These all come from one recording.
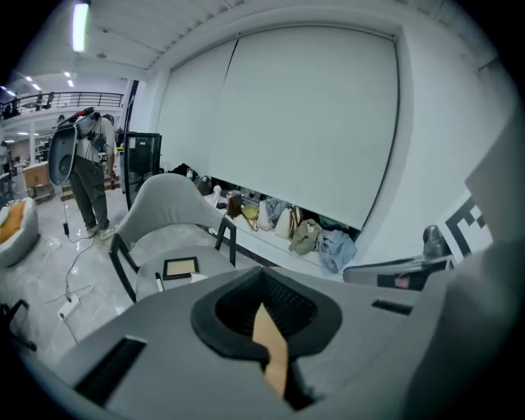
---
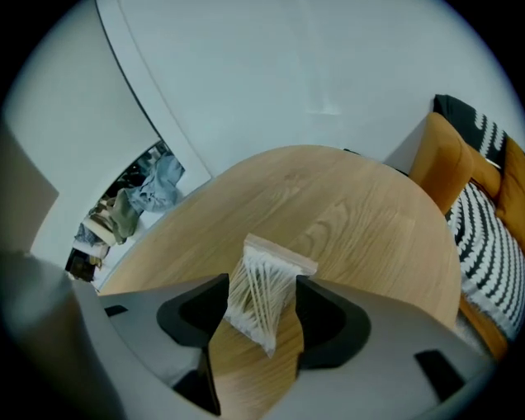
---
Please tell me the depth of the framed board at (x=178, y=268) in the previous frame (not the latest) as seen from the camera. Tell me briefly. Approximately 45.1 centimeters.
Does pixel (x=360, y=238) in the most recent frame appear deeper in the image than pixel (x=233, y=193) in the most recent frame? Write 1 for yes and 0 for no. 0
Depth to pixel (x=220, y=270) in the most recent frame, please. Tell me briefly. Roughly 14.8 centimeters from the viewpoint.
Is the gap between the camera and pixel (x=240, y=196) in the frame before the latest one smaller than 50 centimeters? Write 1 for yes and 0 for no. 0
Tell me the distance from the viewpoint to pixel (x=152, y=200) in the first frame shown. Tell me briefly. Roughly 48.1 centimeters from the viewpoint.
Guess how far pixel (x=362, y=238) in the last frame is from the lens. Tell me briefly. Roughly 12.1 centimeters from the viewpoint.
